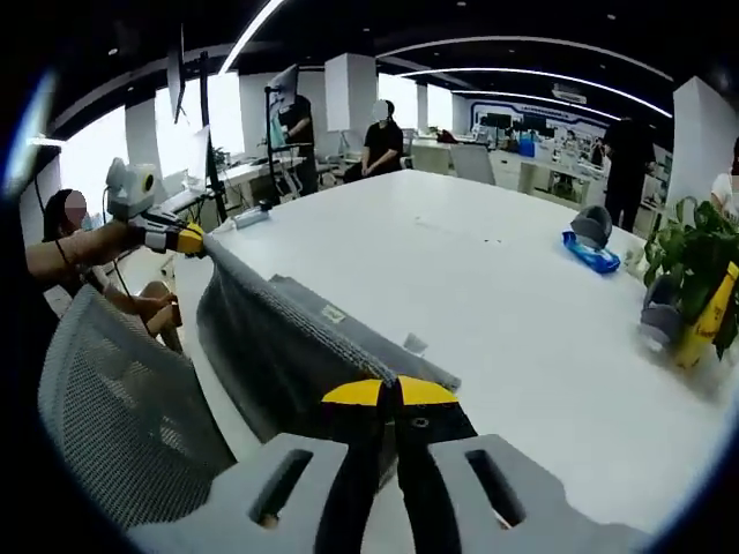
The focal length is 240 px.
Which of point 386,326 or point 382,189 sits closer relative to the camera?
point 386,326

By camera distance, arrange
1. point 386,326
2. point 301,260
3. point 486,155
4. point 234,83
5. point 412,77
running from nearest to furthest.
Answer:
point 386,326
point 301,260
point 486,155
point 234,83
point 412,77

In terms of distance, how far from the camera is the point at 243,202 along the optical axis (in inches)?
113.66

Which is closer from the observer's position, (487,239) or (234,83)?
(487,239)

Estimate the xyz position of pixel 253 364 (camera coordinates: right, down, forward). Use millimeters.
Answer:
(-143, 105, 227)

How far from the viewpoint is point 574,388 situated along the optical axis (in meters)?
0.202

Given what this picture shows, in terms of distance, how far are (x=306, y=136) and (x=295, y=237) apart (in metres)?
2.126

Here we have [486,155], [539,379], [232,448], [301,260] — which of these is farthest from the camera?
[486,155]

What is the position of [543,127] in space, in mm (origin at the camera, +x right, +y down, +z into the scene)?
(3631, -3206, 3958)

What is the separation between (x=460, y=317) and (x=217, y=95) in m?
5.063

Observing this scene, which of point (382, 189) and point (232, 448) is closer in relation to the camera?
point (232, 448)

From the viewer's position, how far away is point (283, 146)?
5.518 ft

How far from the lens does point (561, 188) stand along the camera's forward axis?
12.594 feet

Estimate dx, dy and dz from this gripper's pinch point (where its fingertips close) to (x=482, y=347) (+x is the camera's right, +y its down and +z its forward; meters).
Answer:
(0.113, 0.045, 0.151)

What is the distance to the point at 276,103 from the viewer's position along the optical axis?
154.1 centimetres

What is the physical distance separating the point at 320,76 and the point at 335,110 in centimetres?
106.3

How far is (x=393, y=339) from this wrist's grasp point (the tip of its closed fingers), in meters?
0.176

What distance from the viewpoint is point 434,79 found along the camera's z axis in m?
5.042

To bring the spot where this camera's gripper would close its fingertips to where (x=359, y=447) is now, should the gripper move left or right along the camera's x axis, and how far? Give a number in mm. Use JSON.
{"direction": "left", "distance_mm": 18}

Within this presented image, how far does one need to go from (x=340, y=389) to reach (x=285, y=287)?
336 millimetres

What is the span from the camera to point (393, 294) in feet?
1.234

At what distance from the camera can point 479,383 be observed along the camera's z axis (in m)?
0.236

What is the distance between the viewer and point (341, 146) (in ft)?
10.488

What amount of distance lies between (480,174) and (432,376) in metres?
1.479

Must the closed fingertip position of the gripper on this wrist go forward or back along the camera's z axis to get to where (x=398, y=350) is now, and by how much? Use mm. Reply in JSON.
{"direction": "forward", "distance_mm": 151}

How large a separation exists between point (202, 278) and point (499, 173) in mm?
2754

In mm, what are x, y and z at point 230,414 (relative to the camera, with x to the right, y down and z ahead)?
(-172, 165, 198)
